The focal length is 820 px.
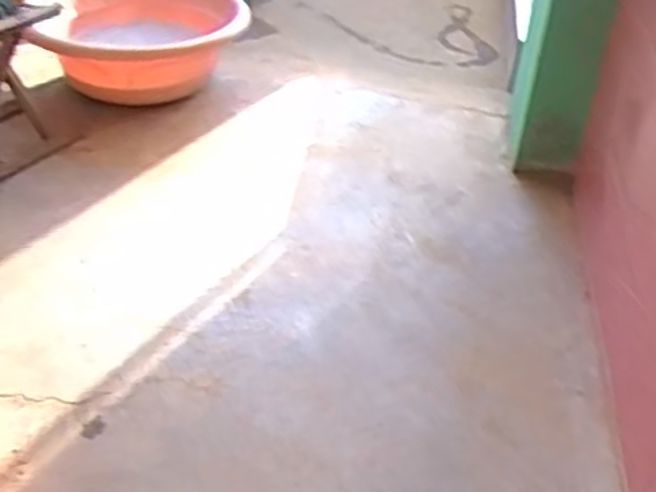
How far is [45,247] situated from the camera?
52.16 inches

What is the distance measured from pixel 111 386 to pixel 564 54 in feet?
3.30

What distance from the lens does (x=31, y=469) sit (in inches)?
40.30

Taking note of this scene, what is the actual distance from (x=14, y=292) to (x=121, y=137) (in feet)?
1.49

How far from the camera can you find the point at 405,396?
116.9 cm

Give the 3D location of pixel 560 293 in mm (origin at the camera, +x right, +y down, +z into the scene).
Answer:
(396, 81, 1383)

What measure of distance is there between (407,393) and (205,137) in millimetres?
736

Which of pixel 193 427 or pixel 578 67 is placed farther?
pixel 578 67

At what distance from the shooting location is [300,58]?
218.6cm

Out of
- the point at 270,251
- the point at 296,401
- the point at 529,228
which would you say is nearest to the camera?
the point at 296,401

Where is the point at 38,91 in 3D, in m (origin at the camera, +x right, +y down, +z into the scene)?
(-0.594, -0.317, 1.689)

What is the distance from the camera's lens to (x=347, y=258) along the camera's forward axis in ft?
4.58

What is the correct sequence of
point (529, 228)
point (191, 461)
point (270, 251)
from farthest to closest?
point (529, 228), point (270, 251), point (191, 461)

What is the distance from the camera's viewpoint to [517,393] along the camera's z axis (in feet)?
3.90

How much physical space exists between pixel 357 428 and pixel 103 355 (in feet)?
1.30

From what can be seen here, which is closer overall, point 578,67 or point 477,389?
point 477,389

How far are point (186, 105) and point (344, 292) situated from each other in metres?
0.66

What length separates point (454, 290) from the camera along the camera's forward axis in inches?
53.01

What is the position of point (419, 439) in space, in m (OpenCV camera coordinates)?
(0.124, 0.263, 1.112)

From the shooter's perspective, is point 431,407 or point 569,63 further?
point 569,63

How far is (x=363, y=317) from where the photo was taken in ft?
4.22

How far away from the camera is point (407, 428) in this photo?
112.9 cm

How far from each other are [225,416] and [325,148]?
673 mm
